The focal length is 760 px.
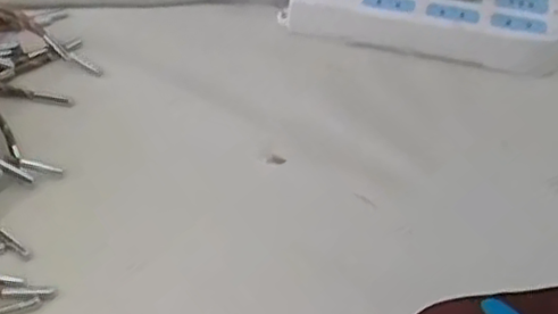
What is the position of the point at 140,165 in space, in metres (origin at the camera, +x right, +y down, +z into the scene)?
(-0.078, 0.005, 0.425)

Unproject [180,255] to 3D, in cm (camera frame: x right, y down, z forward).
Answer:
(-5.0, 5.0, 38.3)

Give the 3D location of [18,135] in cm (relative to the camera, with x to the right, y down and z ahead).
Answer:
(-15.5, -1.2, 44.4)

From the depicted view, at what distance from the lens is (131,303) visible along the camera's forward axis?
367mm

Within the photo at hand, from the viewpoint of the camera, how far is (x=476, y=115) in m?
0.459

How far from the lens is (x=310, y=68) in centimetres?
50.0

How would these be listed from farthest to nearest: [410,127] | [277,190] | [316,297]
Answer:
[410,127], [277,190], [316,297]

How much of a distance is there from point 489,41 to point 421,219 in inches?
5.63

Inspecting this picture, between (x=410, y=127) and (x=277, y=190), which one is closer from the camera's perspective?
(x=277, y=190)

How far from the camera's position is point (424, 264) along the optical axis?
0.393 metres

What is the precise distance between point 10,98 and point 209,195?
155 millimetres

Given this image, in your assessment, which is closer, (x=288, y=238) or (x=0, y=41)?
(x=288, y=238)

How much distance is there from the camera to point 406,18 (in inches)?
19.41

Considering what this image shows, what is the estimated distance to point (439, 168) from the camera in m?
0.437

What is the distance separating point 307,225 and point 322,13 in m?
0.177

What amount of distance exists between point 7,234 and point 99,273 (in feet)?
0.184

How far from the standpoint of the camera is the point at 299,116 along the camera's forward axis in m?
0.460

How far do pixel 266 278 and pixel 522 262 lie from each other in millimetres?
132

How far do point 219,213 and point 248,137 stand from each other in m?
0.060

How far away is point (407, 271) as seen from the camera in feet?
1.273

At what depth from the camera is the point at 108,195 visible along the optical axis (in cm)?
41.3

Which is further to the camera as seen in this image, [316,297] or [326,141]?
[326,141]

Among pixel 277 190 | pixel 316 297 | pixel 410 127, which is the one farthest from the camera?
pixel 410 127
